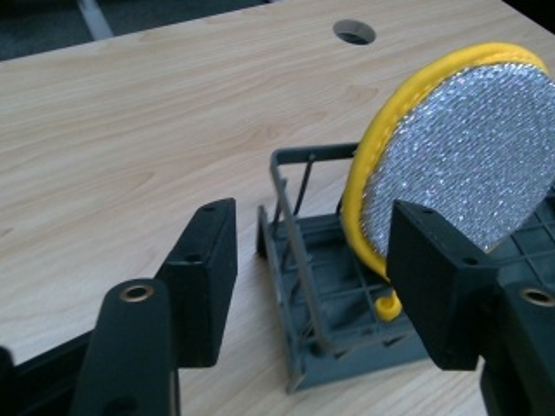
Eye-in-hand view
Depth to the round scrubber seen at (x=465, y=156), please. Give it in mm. 169 mm
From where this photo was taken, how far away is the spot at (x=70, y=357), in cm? 6.4 cm
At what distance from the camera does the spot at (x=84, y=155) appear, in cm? 28.7 cm
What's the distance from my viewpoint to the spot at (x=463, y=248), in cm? 7.8 cm
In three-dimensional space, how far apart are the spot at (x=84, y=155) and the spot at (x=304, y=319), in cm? 20.8 cm
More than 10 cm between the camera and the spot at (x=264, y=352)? yes
